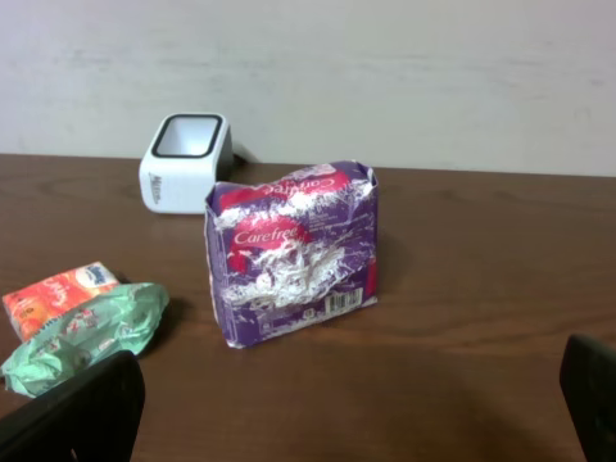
Q: Estimate depth: the spot at pixel (148, 241). No need to be exact.
A: 45 cm from the camera.
Q: I need the actual distance from the spot at pixel (298, 226) to the spot at pixel (340, 180), not the on-screen one. No need to be exact.
A: It comes to 4 cm.
Q: what depth is the spot at pixel (357, 60) at
No need to be exact.
A: Around 52 cm.
Q: Tell me the distance from the viewpoint to the spot at pixel (531, 365). No need to be exact.
A: Depth: 29 cm.
